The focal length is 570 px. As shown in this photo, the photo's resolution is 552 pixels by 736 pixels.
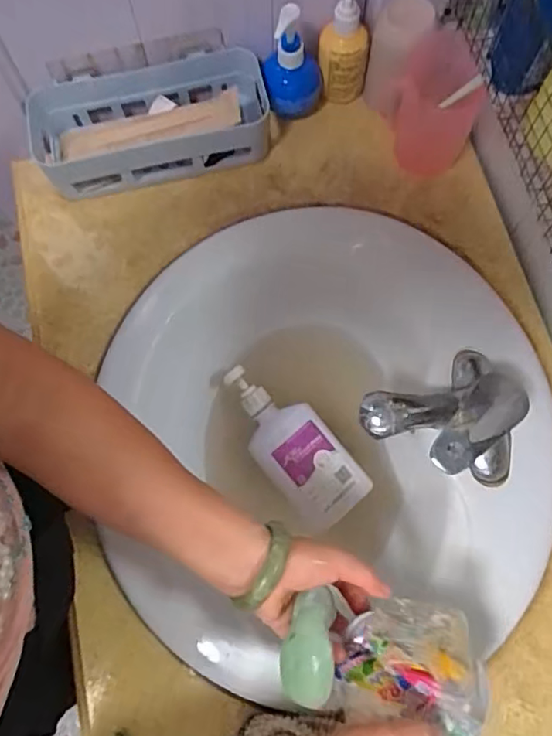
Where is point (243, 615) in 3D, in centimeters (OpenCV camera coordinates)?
(-2.9, 21.8, 50.1)

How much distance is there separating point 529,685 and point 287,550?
0.263 m

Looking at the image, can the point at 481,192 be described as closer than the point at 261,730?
No

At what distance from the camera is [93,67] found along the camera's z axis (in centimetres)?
58.8

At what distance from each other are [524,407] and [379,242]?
0.230 metres

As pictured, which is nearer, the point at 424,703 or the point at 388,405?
the point at 424,703

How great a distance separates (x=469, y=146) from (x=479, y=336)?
0.670 feet

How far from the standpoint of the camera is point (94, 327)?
0.605 metres

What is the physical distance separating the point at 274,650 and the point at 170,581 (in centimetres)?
10.9

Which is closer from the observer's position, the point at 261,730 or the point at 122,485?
the point at 122,485

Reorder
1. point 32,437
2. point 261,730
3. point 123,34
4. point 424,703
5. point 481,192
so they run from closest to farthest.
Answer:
point 32,437, point 424,703, point 261,730, point 123,34, point 481,192

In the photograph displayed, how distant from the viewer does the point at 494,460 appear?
0.528 metres

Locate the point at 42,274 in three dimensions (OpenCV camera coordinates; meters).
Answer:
(-0.257, -0.103, 0.626)

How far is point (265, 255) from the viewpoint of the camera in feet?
1.977

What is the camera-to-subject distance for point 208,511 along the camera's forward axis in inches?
15.87

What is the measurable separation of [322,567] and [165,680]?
193mm

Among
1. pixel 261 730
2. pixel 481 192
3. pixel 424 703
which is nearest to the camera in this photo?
pixel 424 703

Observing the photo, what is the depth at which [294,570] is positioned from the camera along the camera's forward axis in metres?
0.426

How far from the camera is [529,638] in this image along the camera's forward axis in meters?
0.500

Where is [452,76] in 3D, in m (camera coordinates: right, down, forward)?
(0.171, -0.282, 0.551)

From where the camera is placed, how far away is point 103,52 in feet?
1.892

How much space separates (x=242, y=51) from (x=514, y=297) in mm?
383

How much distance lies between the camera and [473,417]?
0.516 m
